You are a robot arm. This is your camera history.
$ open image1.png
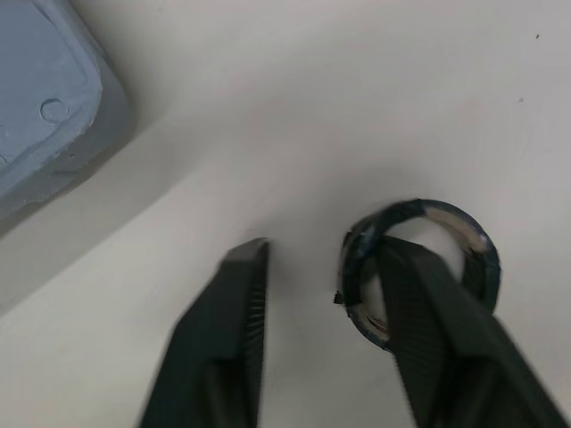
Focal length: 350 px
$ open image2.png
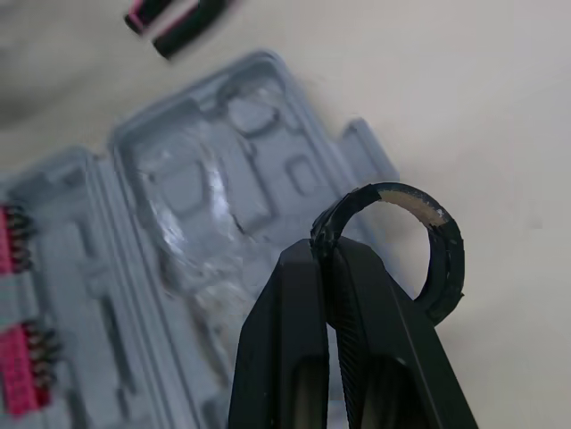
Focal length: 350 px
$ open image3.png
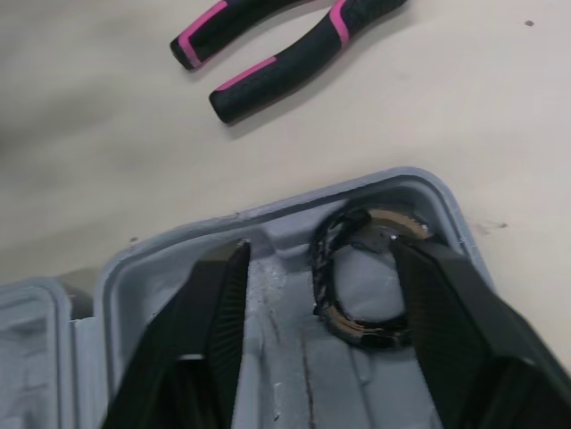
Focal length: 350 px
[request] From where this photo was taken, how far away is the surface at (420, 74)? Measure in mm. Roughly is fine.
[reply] About 154 mm
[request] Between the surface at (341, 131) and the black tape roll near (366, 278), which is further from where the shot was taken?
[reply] The surface at (341, 131)
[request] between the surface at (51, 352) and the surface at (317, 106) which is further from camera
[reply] The surface at (317, 106)
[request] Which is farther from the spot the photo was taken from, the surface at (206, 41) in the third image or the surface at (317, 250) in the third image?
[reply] The surface at (206, 41) in the third image
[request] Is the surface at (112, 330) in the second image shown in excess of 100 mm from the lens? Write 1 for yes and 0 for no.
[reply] 1
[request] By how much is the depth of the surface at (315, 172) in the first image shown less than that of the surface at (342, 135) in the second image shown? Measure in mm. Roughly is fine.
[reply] 84 mm
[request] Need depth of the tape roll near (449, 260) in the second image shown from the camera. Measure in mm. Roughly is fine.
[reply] About 85 mm
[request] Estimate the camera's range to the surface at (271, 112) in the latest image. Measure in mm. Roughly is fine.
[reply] About 161 mm
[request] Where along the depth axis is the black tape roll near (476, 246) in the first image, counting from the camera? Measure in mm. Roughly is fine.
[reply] About 89 mm
